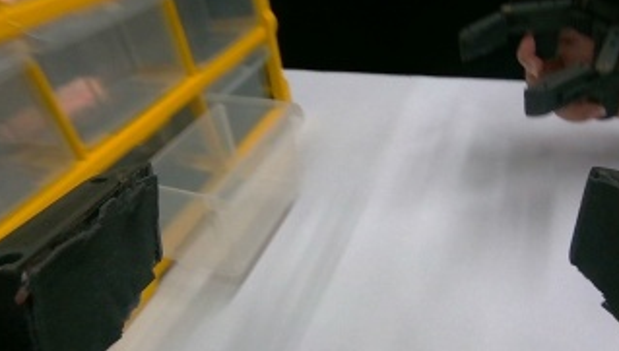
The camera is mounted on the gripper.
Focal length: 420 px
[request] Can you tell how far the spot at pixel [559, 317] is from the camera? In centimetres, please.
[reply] 27.0 centimetres
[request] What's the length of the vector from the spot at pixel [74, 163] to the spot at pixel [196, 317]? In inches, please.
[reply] 5.4 inches
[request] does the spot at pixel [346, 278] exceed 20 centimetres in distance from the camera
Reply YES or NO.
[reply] YES
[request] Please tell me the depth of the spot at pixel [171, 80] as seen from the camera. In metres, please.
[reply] 0.344 metres
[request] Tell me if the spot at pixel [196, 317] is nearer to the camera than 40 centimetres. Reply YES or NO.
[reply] YES
